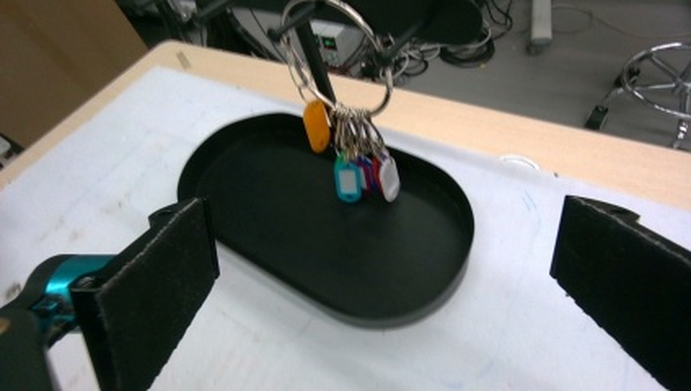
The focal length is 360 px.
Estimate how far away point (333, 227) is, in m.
0.326
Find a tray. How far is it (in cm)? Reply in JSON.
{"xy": [370, 254], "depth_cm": 30.3}
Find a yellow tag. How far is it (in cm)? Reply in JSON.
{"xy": [315, 111], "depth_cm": 27.0}
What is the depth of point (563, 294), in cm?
25.6
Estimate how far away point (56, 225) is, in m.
0.405
